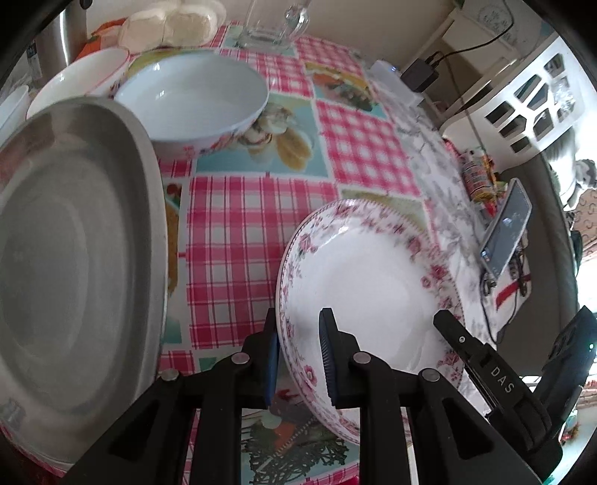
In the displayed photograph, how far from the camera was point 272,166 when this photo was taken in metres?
0.18

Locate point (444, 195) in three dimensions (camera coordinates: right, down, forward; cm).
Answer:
(20.7, -8.6, 26.7)

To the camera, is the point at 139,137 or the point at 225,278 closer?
the point at 139,137

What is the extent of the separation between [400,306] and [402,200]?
11.5cm

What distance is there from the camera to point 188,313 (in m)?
0.13

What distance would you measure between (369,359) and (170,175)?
0.17 meters

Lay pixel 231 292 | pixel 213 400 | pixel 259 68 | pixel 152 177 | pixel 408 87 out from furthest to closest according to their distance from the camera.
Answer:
pixel 408 87 > pixel 259 68 > pixel 231 292 > pixel 152 177 > pixel 213 400

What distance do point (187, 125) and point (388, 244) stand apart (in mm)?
188

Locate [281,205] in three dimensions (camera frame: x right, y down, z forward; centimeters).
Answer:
(-1.2, -3.9, 17.1)

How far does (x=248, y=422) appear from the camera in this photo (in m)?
0.12

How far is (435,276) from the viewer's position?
0.18 m

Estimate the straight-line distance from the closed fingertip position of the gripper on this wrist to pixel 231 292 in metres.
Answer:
0.05

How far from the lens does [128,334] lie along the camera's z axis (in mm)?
86

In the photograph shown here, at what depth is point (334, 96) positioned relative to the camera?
24.1cm

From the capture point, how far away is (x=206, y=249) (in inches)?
5.69

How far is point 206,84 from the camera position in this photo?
14.1 cm

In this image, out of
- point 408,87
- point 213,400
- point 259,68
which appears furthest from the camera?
point 408,87

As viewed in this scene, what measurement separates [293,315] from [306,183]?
110 millimetres

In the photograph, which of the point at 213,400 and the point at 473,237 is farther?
the point at 473,237

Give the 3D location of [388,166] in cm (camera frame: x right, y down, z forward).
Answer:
(10.4, -10.3, 23.3)

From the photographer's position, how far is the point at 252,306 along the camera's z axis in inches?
5.71

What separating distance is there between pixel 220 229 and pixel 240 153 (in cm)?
7.1

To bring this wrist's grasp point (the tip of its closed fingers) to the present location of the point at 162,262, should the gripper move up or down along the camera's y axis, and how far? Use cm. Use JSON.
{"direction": "up", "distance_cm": 3.3}

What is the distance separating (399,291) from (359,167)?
0.13 meters

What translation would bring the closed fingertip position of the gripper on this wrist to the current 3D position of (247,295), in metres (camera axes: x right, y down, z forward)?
(-0.033, -0.009, 0.016)

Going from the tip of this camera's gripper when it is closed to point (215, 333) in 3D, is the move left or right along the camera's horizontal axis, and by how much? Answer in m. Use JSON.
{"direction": "left", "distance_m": 0.051}

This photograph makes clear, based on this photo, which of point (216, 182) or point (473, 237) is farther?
point (473, 237)
